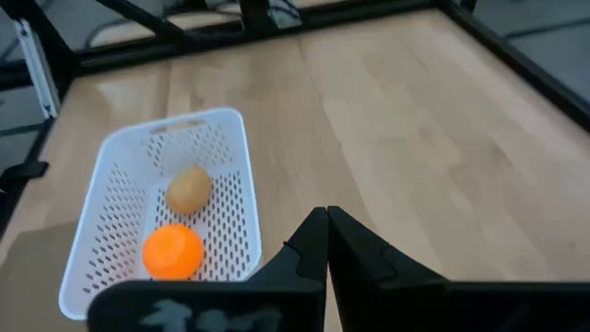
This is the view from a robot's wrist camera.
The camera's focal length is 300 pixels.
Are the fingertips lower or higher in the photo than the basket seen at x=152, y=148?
lower
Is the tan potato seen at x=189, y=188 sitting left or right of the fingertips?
left
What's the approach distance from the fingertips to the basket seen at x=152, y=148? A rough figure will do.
0.23 meters
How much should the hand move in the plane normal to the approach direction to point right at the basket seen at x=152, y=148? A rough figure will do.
left 0.18 meters and down 0.04 meters
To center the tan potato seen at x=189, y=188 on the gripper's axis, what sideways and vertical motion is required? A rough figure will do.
left 0.13 meters and down 0.08 meters
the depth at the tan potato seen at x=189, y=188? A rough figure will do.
0.32 meters
